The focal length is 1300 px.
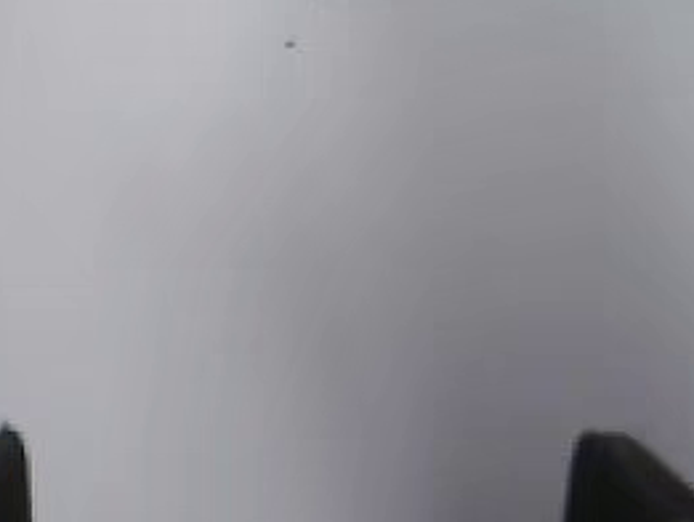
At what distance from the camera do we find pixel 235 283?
315 mm

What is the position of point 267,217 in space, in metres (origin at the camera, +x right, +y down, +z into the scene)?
(-0.019, -0.011, 0.313)

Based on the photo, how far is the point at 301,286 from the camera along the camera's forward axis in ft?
1.036

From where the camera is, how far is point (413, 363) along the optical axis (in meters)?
0.319

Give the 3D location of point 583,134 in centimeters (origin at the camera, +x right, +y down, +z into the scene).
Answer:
(5.6, -3.0, 31.1)

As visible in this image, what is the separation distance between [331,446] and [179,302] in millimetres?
51

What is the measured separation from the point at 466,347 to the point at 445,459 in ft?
0.092

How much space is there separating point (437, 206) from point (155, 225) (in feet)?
0.223

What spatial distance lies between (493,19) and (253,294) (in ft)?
0.284

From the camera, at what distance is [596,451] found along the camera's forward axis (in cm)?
11.5

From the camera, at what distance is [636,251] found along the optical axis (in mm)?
316

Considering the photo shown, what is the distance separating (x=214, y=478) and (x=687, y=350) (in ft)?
0.388

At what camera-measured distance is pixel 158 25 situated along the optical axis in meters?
0.304

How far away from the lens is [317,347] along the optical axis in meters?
0.318

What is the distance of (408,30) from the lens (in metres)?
0.306

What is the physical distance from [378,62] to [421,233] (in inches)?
1.65

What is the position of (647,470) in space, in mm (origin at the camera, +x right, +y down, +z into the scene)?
(25, 17, 112)

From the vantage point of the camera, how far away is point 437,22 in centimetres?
30.6
